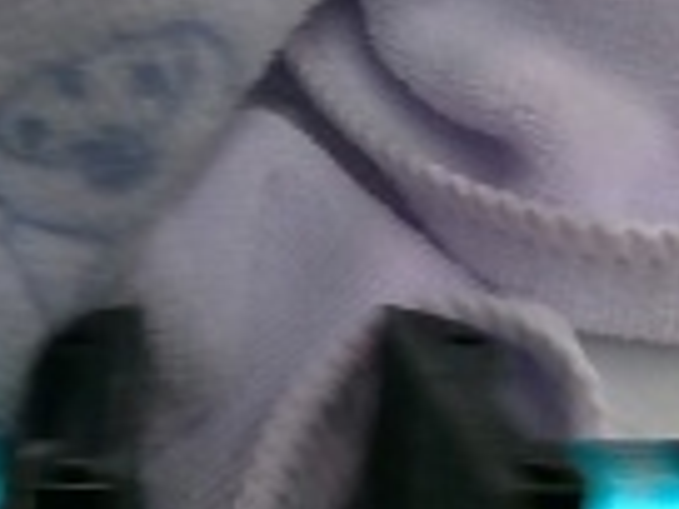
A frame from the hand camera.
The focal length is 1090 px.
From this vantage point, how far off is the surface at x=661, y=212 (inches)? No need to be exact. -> 4 in
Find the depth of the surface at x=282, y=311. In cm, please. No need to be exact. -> 10 cm
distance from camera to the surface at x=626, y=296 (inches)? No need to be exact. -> 4 in
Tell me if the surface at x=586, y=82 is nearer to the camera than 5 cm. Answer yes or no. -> No
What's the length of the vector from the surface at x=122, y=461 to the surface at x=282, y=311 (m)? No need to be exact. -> 0.03 m
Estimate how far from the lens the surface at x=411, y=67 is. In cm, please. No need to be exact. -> 11 cm
